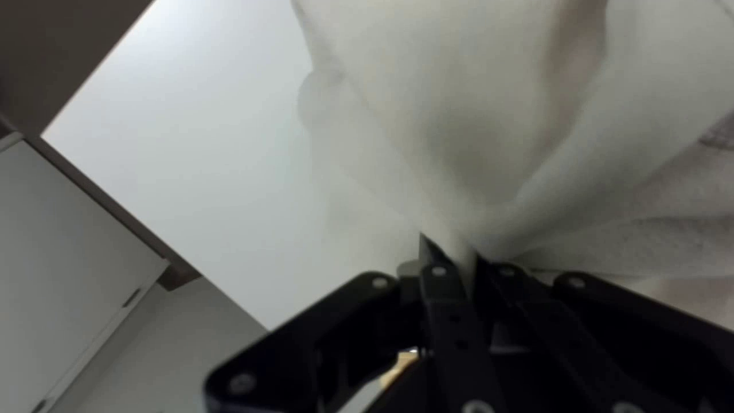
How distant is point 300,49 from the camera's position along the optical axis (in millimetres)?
477

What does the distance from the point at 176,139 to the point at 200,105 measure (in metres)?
0.084

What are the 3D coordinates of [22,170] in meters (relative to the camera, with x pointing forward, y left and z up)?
(2.201, 1.818, 0.199)

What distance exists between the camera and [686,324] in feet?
0.335

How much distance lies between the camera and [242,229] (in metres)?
0.703

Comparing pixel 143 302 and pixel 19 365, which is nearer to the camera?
pixel 19 365

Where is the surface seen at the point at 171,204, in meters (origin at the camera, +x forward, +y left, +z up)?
(0.711, 0.336, 0.006)

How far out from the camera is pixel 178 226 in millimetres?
746

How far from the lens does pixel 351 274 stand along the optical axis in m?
0.707

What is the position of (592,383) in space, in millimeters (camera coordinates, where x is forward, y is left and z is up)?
(75, -39, -31)

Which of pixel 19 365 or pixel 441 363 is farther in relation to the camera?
pixel 19 365

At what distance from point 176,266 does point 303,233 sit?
2.381 m

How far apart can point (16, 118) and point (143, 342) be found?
133.2 centimetres

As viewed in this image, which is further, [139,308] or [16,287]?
[139,308]

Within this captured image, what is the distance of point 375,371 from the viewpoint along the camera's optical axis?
4.74 inches

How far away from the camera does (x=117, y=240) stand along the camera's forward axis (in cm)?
250.0

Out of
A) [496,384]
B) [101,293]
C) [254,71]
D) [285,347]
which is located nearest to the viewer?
[496,384]

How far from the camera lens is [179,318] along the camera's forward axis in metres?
2.452

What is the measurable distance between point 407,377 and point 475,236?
74 millimetres

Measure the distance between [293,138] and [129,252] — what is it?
242.1 cm

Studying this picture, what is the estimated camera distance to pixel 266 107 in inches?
21.21

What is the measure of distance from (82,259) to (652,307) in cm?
274.4

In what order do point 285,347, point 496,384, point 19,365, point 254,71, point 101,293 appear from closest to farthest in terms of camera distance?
1. point 496,384
2. point 285,347
3. point 254,71
4. point 19,365
5. point 101,293
